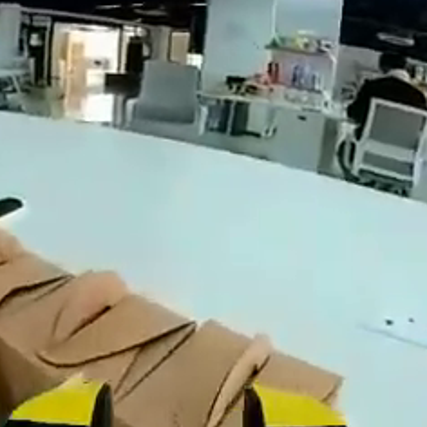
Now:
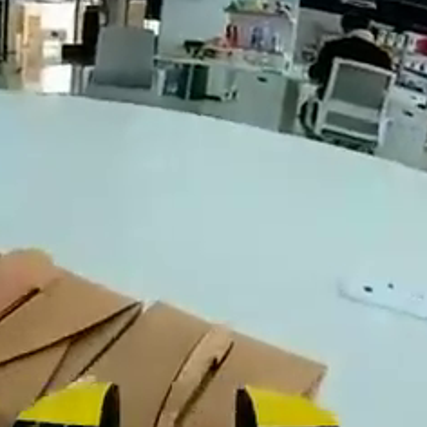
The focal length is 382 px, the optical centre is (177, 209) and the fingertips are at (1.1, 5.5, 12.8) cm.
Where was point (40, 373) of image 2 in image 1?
[113, 373]
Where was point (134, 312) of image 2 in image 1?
[190, 328]
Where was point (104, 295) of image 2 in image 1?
[164, 313]
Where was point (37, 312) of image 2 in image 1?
[110, 323]
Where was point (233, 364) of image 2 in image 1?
[267, 372]
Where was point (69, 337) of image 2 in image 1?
[138, 345]
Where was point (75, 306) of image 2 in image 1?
[141, 321]
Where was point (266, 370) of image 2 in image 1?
[291, 378]
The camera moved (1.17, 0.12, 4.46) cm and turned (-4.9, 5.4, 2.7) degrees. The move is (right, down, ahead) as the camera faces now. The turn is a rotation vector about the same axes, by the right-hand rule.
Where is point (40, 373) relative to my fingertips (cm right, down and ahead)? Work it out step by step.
Same point in image 1: (113, 373)
Lens distortion: too large to triangulate
Depth by eye ≈ 14.6 cm
Right of the camera ≈ -5.9 cm
Down from the camera ≈ 7.1 cm
Offset = (right, down, depth) - fingertips = (-5.9, 7.1, 14.6) - (1.1, 5.5, 12.8) = (-7.0, 1.6, 1.8) cm
Is that point where the fingertips would close? no
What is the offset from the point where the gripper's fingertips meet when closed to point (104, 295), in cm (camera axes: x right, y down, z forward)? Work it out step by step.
Same point in image 1: (164, 313)
Lens distortion: too large to triangulate
Depth by eye ≈ 19.5 cm
Right of the camera ≈ -3.9 cm
Down from the camera ≈ 4.5 cm
Offset = (right, down, depth) - fingertips = (-3.9, 4.5, 19.5) - (1.1, 5.5, 12.8) = (-5.0, -1.0, 6.7) cm
Is that point where the fingertips would close? no
